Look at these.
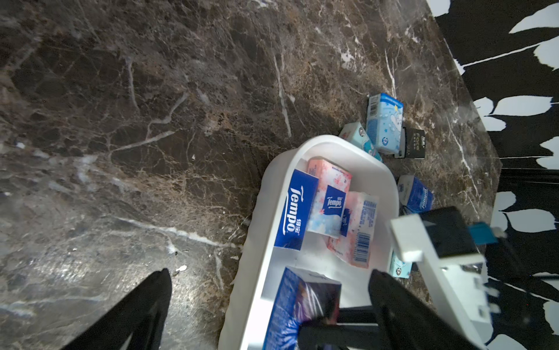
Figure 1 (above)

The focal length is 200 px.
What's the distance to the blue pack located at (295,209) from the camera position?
18.8 cm
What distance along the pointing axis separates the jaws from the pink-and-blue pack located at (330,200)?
11.3 cm
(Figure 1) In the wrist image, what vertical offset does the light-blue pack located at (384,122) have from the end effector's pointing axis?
2.1 cm up
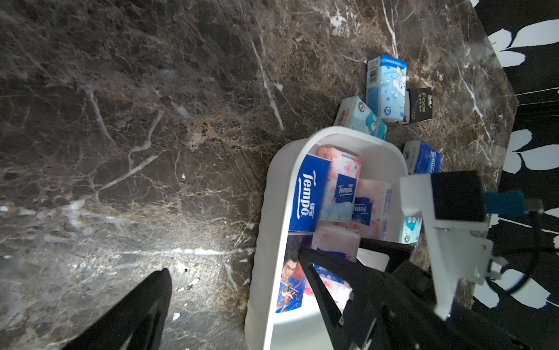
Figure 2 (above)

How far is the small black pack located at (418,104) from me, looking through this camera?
29.5 cm
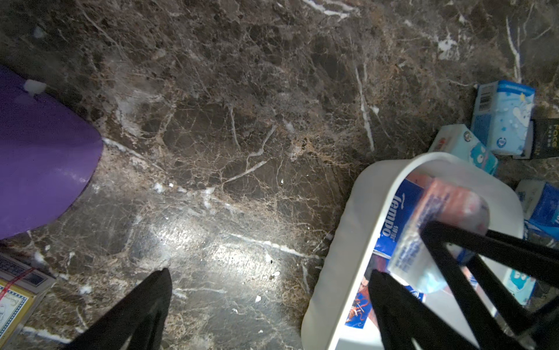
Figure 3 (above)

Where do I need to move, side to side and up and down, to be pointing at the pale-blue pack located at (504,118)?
25.1 cm to the right, then 3.8 cm up
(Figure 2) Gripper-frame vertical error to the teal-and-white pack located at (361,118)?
3.6 cm up
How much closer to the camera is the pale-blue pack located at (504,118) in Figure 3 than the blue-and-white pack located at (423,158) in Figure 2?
8.8 cm
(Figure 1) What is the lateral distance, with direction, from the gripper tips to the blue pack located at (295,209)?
1.9 cm to the right
